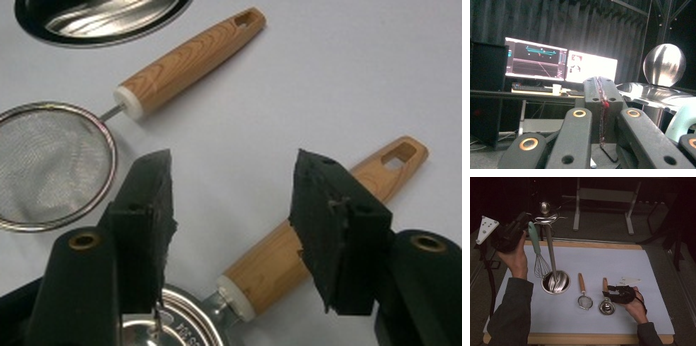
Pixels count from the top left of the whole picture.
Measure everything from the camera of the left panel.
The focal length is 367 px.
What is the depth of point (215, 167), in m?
0.193
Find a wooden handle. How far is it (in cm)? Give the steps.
Position in the image: (191, 56)
Opposite edges: (181, 44), (202, 76)
Span in the image = sqrt((202 - 181)^2 + (76 - 44)^2) = 38 px
Physical span: about 2.2 cm
Distance = focal length * physical span / span in the image = 367 * 2.2 / 38 = 21.2 cm
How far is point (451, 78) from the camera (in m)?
0.216
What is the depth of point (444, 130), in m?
0.196
